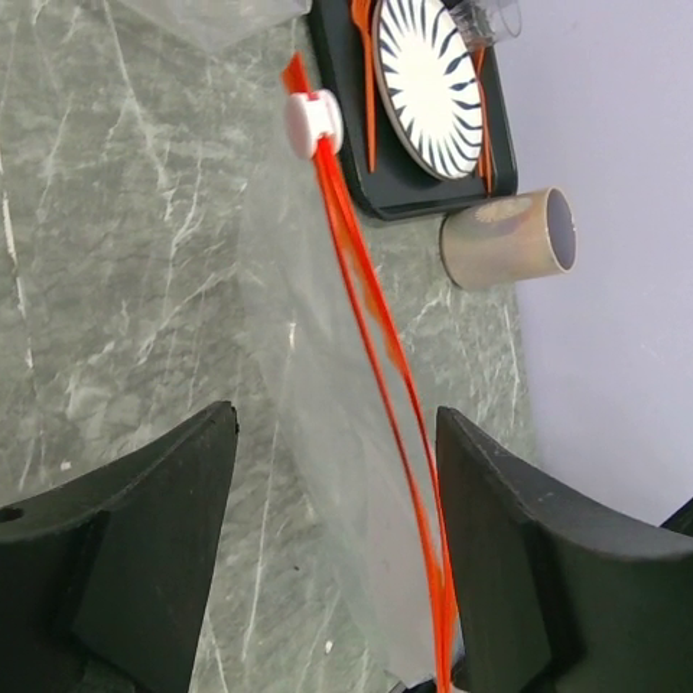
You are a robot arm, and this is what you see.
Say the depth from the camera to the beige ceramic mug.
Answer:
543 millimeters
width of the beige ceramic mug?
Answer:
82 millimeters
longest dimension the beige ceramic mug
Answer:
139 millimeters
